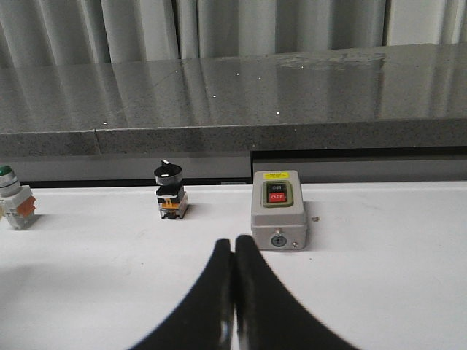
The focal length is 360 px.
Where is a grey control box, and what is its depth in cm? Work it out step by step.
Pixel: (278, 209)
Endpoints: (252, 210), (304, 210)
Size in pixels = 304 − 252 = 52 px
Physical size ≈ 5.5 cm
Distance = focal length × physical size / size in pixels = 360 × 5.5 / 52 = 38.1 cm
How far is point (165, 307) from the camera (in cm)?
34.0
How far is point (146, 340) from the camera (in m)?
0.063
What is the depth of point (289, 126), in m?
0.486
